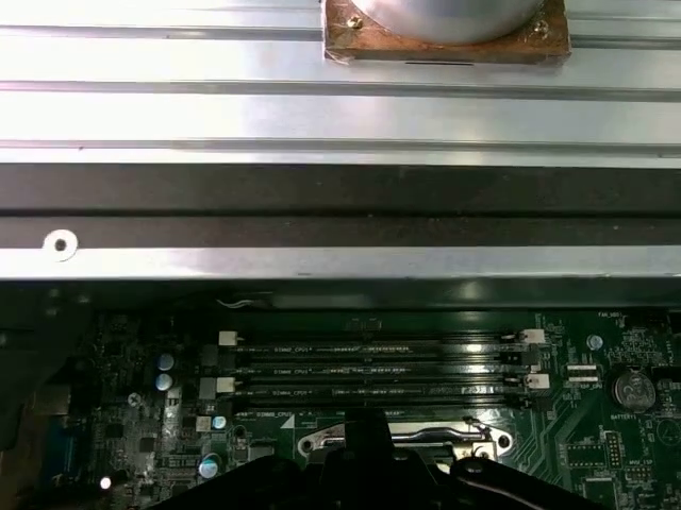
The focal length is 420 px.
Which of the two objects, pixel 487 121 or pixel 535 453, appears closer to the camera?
pixel 535 453

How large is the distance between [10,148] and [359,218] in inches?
10.88

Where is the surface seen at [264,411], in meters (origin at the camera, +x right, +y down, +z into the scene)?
(-0.036, 0.073, 0.200)

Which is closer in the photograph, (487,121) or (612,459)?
(612,459)

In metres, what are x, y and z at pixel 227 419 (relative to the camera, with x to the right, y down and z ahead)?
(-0.053, 0.075, 0.197)

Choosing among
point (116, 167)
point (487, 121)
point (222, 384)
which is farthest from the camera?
point (487, 121)

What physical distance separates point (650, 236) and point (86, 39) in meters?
0.320

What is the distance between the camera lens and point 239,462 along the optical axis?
0.194 metres

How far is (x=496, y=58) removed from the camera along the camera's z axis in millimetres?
268

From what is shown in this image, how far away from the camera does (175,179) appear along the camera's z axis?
0.215 feet

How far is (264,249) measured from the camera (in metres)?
0.065

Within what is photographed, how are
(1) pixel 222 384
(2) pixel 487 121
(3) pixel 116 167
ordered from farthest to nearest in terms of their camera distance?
(2) pixel 487 121
(1) pixel 222 384
(3) pixel 116 167

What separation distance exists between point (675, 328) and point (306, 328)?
19.2cm

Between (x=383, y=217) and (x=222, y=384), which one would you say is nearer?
(x=383, y=217)

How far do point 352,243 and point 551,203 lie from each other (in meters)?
0.033

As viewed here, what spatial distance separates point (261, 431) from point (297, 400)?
0.073ft

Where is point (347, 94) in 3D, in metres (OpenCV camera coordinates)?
(0.004, -0.104, 0.264)

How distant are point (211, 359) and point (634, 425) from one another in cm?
21.0

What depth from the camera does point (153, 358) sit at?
0.204 m

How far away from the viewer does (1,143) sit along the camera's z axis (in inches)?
9.74

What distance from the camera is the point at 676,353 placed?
21.5 cm

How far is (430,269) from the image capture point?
0.217ft

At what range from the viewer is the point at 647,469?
20.2cm
